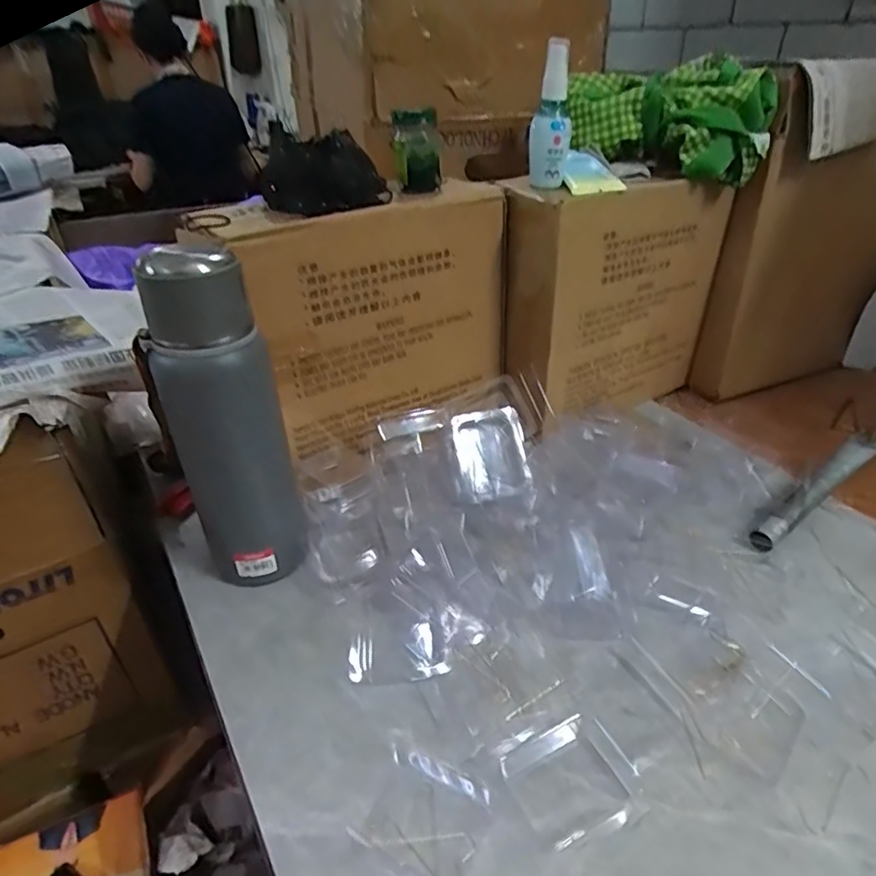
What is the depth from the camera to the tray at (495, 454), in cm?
61.3
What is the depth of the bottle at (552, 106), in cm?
56.6
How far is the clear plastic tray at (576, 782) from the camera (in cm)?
37.6
